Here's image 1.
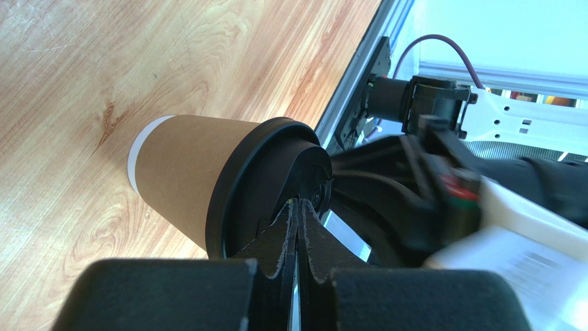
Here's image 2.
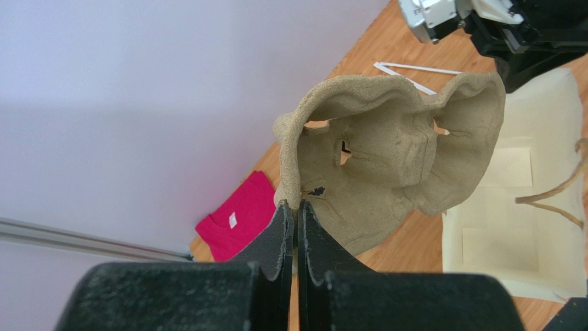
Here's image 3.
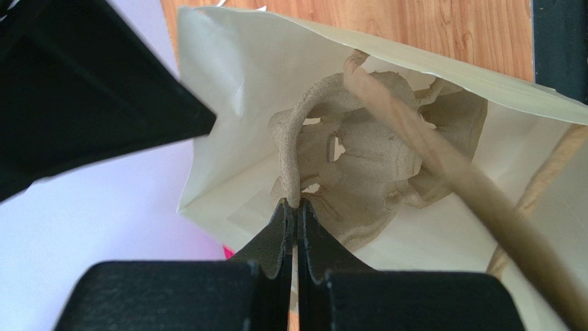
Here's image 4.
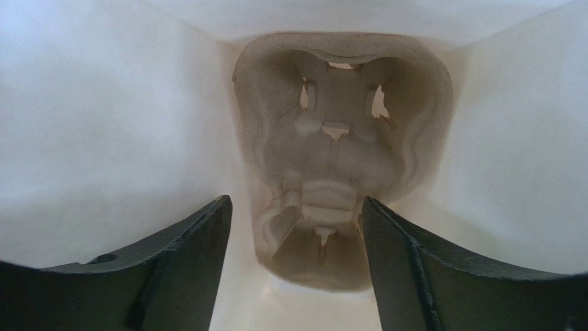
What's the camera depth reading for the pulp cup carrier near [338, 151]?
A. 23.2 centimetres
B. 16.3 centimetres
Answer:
B.
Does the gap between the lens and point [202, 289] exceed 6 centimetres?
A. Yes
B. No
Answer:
A.
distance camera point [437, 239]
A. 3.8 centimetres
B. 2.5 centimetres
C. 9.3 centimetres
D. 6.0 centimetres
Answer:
C.
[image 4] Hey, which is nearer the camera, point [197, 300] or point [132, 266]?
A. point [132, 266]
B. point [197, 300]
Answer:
A.
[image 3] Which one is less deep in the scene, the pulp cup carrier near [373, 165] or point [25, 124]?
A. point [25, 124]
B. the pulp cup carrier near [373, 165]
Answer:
A.
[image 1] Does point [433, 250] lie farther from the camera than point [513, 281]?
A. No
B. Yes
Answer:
B.
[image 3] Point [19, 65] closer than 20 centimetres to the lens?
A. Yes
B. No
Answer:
A.
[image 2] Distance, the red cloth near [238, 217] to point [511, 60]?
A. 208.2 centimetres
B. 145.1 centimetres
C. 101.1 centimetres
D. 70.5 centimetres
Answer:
D.
